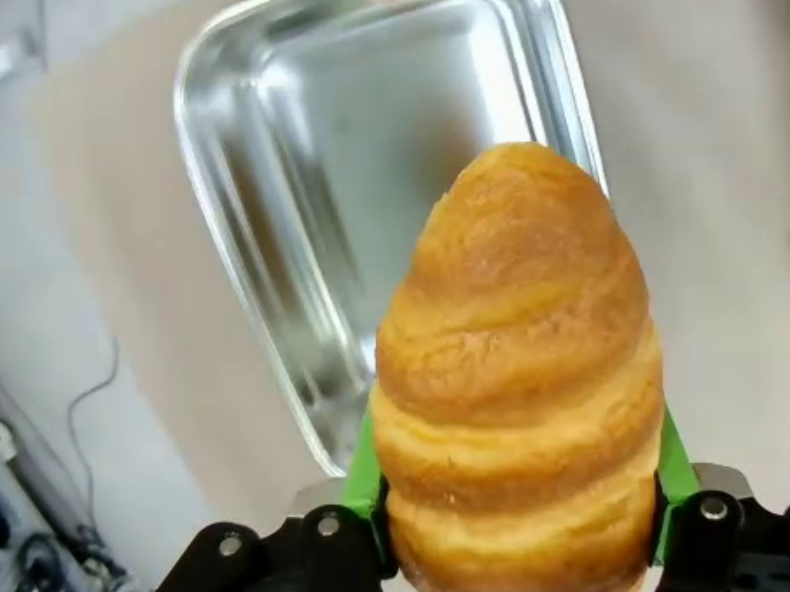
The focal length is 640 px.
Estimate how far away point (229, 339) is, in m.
0.277
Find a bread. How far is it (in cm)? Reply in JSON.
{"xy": [516, 397], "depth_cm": 9.8}
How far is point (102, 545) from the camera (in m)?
1.507
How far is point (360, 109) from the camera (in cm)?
24.2
